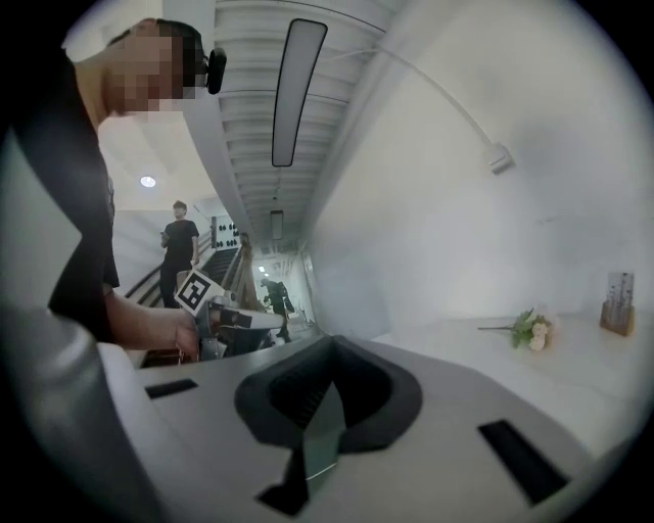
Give the depth of the spot at pixel (357,284) relative to the camera. Roughly is fine. Spell it out.

one hundred fifty-nine centimetres

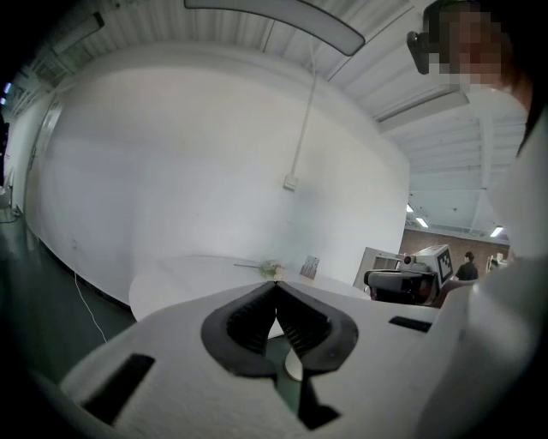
Give the depth of the spot at pixel (358,282) relative to the camera. Roughly is fine. Spell it out.

one hundred seventeen centimetres

